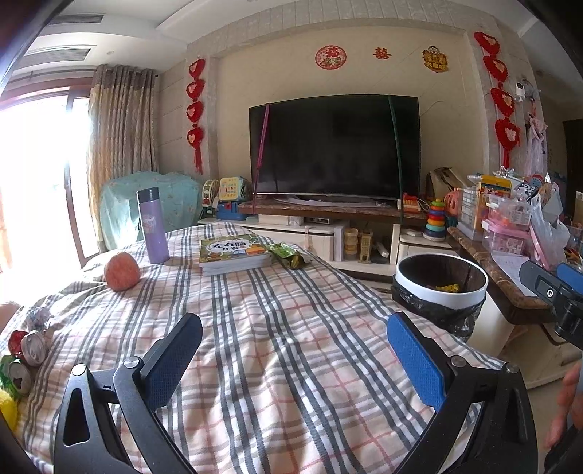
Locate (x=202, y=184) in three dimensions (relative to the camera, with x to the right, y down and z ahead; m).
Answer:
(-0.890, -0.623, 1.959)

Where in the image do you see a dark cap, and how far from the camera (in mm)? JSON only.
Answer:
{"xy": [147, 194], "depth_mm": 479}

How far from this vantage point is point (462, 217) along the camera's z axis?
0.828 metres

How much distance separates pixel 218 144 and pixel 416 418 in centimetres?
226.4

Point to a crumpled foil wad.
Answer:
(36, 316)

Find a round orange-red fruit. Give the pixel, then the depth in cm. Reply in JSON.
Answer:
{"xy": [122, 272], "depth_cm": 38.9}

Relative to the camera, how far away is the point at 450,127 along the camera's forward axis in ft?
3.822

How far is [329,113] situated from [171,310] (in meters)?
1.450

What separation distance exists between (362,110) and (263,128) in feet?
2.276

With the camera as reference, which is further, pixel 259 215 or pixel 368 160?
pixel 259 215

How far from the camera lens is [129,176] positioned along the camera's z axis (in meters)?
1.788

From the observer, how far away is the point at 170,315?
0.324 metres

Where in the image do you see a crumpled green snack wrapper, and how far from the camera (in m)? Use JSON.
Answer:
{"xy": [290, 254], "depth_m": 0.512}

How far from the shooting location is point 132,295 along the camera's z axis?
0.366 meters

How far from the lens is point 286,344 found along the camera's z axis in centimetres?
27.7

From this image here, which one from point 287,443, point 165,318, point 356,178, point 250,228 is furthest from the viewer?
point 250,228

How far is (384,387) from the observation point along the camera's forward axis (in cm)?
20.1

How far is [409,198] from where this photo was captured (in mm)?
1242

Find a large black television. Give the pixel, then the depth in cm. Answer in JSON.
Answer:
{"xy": [333, 146], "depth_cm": 137.1}

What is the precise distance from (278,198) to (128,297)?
145.1 centimetres

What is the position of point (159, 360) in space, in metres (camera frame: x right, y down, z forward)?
(-0.050, 0.041, 0.065)

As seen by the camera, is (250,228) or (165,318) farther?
(250,228)

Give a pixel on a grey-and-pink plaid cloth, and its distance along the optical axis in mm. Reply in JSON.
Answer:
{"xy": [277, 328], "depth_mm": 309}
